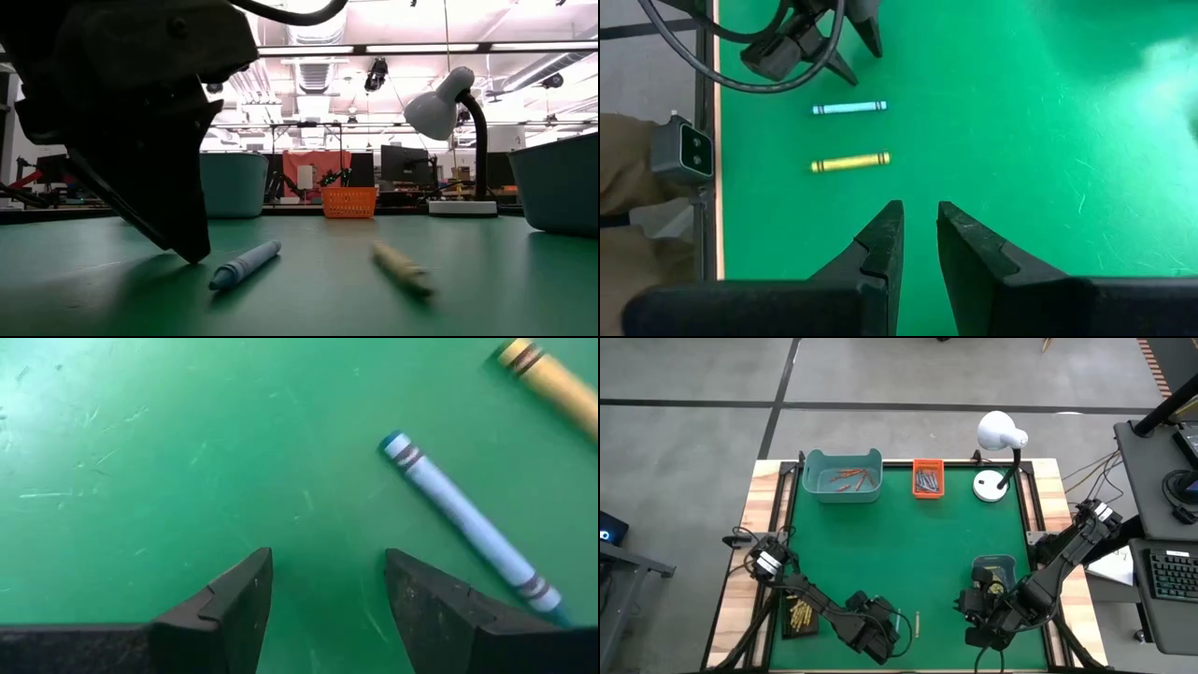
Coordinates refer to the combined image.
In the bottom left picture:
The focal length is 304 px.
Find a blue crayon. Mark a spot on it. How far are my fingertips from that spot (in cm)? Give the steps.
Where the fingertips would meet: pixel (329, 561), depth ≈ 11.0 cm
Blue crayon: pixel (472, 528), depth ≈ 10.6 cm
Forward = object depth − fingertip depth = 10.6 − 11.0 = -0.4 cm
Right of the fingertips ≈ 5.0 cm
Down from the fingertips ≈ -1.2 cm
Straight-line distance = √(forward² + right² + down²) = √((-0.4)² + 5.0² + (-1.2)²) = 5.2 cm
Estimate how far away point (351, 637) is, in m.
0.108
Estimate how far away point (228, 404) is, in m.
0.123
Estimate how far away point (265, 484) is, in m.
0.118
